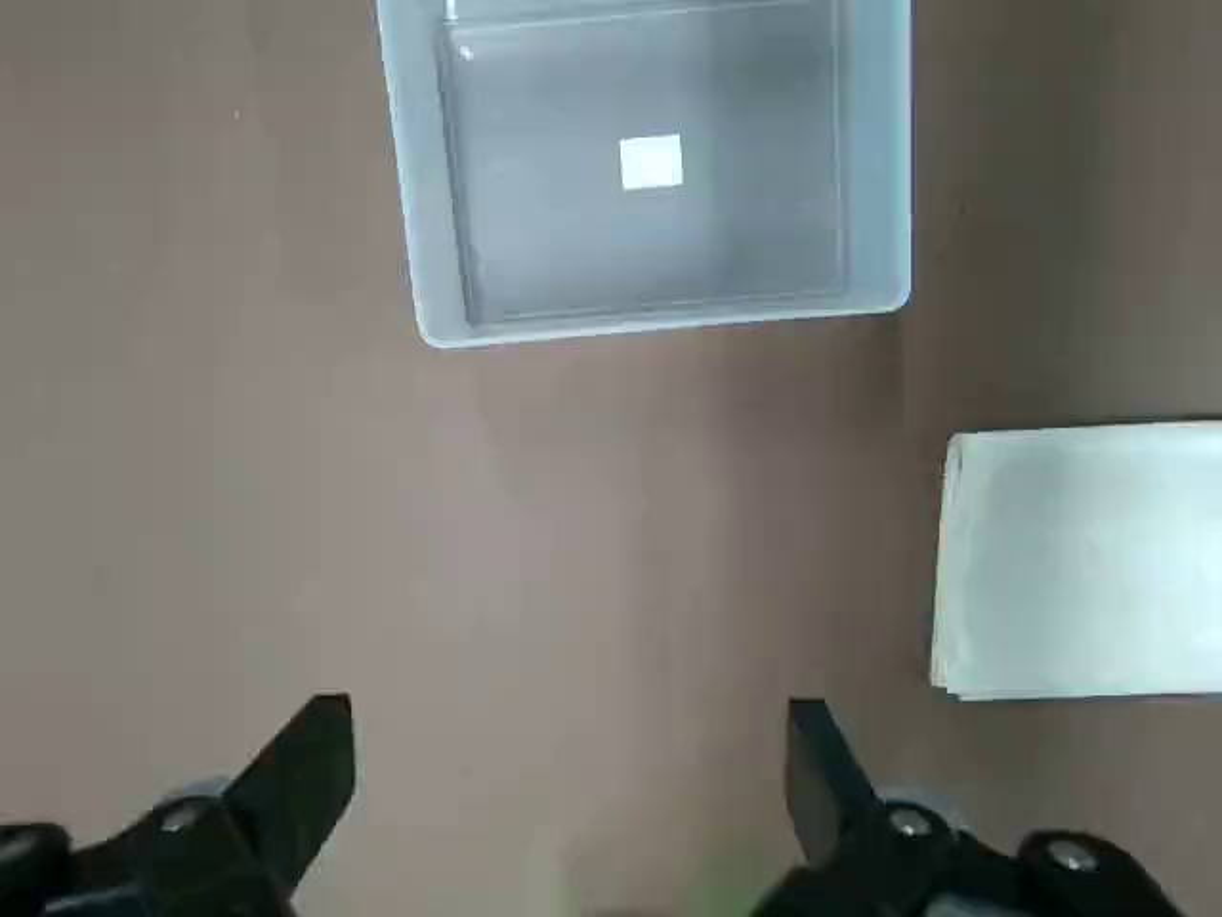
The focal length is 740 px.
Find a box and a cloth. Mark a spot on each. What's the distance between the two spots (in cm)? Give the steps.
Box: pixel (650, 170), depth ≈ 55.9 cm
Cloth: pixel (1089, 553), depth ≈ 59.5 cm
Difference in the image plane ≈ 46.3 cm
Depth difference = 59.5 - 55.9 = 3.6 cm
Straight-line distance = sqrt(difference in the image plane^2 + depth difference^2) = sqrt(46.3^2 + 3.6^2) = 46.4 cm
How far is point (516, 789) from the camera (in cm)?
65.5
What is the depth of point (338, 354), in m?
0.587
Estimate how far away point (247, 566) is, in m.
0.620
